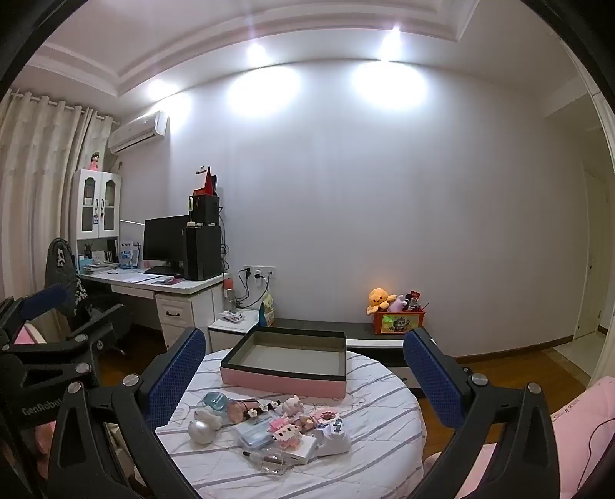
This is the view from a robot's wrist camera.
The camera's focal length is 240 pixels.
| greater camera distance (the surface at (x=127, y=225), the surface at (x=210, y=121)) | The surface at (x=127, y=225). |
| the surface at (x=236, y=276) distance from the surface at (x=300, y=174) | 0.88 meters. |
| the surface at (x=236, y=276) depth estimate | 1.73 meters. |
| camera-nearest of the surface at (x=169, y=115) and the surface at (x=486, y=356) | The surface at (x=486, y=356). |
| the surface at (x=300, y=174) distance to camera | 1.58 meters. |
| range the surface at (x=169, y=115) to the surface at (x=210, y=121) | 0.57 meters. |
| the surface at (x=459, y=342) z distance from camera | 1.51 meters. |
